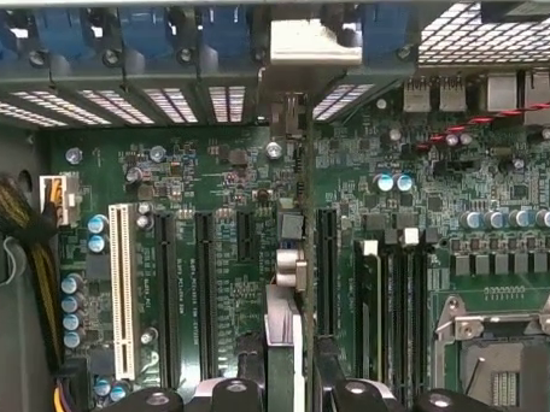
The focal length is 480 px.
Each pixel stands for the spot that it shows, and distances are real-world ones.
Q: Let me check the distance from point 188,272 to point 503,33.
A: 0.171 metres
Q: What distance separates the CPU socket from the camera?
A: 0.254 metres
Q: Estimate the distance from the camera to point 243,388.
A: 0.106 metres
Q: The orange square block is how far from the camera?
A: I can't see the orange square block here.
